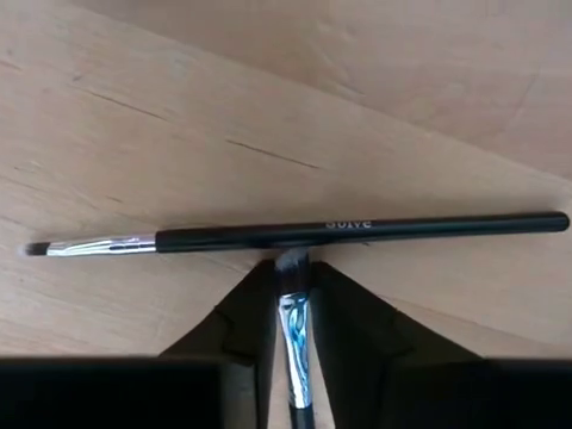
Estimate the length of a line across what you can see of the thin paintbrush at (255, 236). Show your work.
Actual size ≈ 14.7 cm
Opposite edges: (25, 247), (569, 222)
Size in pixels = √((569 − 25)² + (247 − 222)²) = 545 px
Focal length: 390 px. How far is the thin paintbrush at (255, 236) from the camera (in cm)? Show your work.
Distance = focal length × actual size / size in pixels = 390 × 14.7 / 545 = 10.5 cm
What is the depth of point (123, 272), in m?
0.112
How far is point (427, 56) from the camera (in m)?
0.087
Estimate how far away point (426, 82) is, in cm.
9.0
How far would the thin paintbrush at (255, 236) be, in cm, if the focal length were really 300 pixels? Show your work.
Distance = focal length × actual size / size in pixels = 300 × 14.7 / 545 = 8.1 cm
